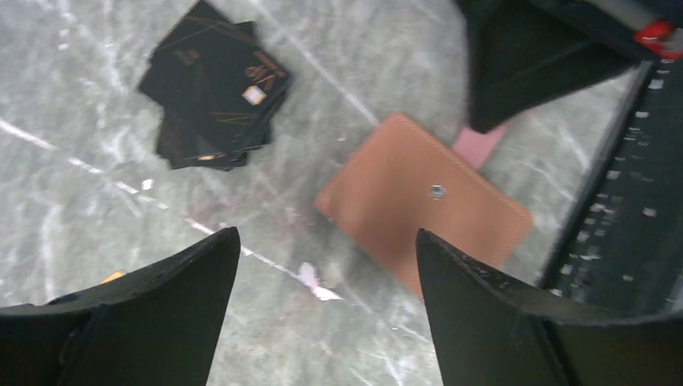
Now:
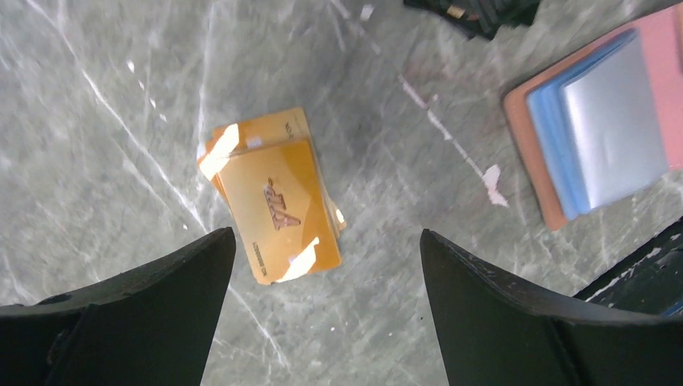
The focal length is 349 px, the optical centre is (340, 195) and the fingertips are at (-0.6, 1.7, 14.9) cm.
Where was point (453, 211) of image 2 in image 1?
[286, 320]
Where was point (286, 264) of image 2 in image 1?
out of view
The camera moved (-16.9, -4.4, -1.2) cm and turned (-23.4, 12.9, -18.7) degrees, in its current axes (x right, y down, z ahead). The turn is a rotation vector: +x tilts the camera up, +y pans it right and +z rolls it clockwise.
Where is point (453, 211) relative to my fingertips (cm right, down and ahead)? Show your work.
Match in image 1: (286, 320)
Lens distortion: small
Without the rotation = (286, 320) rotated by (23.4, -12.9, 18.7) degrees = (191, 140)
Shift in x = 191 − 453 = -262 px
Pixels from centre = 191 − 340 = -149 px
Depth = (focal length × move right − pixels from centre × move ahead) ÷ shift = (349 × (-16.9) − (-149) × (-1.2)) ÷ (-262) = (-5898.1 − 178.8) ÷ (-262) = -6076.9 ÷ (-262) = 23.2 cm
Right of the camera = (x − centre x) × depth ÷ focal length = (453 − 340) × 23.2 ÷ 349 = 7.5 cm
Down from the camera = (y − centre y) × depth ÷ focal length = (211 − 195) × 23.2 ÷ 349 = 1.1 cm
Offset = (right, down, depth) − fingertips = (7.5, 1.1, 23.2) − (-0.6, 1.7, 14.9) = (8.1, -0.6, 8.3) cm
If I closed now, would that point be between the fingertips? no
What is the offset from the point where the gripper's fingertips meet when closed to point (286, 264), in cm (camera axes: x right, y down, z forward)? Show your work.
Match in image 1: out of view, so can't triangulate
Depth by eye ≈ 22.2 cm
Right of the camera = (x − centre x) × depth ÷ focal length = (286 − 340) × 22.2 ÷ 349 = -3.4 cm
Down from the camera = (y − centre y) × depth ÷ focal length = (264 − 195) × 22.2 ÷ 349 = 4.4 cm
Offset = (right, down, depth) − fingertips = (-3.4, 4.4, 22.2) − (-0.6, 1.7, 14.9) = (-2.8, 2.7, 7.3) cm
If I closed now, would that point be between the fingertips? no
